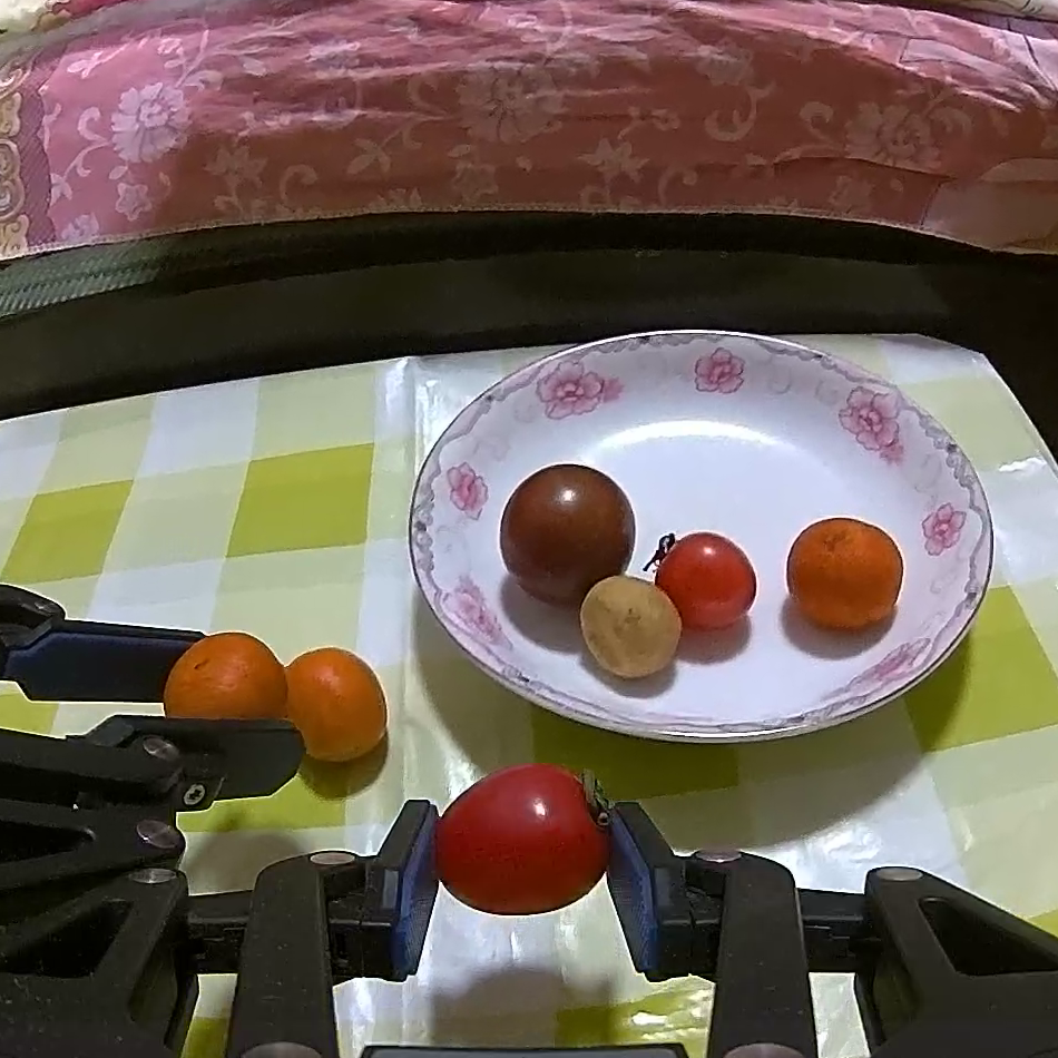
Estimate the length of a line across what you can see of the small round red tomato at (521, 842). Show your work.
True size ≈ 2.6 cm
Edge pixels: (515, 766), (527, 914)
Size in pixels = √((527 − 515)² + (914 − 766)²) = 148 px
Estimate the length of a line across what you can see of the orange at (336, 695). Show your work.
True size ≈ 3.2 cm
Edge pixels: (334, 648), (340, 760)
Size in pixels = √((340 − 334)² + (760 − 648)²) = 112 px
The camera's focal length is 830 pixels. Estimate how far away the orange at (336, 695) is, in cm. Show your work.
Depth = focal length × true size ÷ size in pixels = 830 × 3.2 ÷ 112 = 23.7 cm
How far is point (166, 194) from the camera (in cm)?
31.6
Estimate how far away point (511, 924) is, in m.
0.203
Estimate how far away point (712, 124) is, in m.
0.293
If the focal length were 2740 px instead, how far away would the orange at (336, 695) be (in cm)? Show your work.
Depth = focal length × true size ÷ size in pixels = 2740 × 3.2 ÷ 112 = 78.3 cm
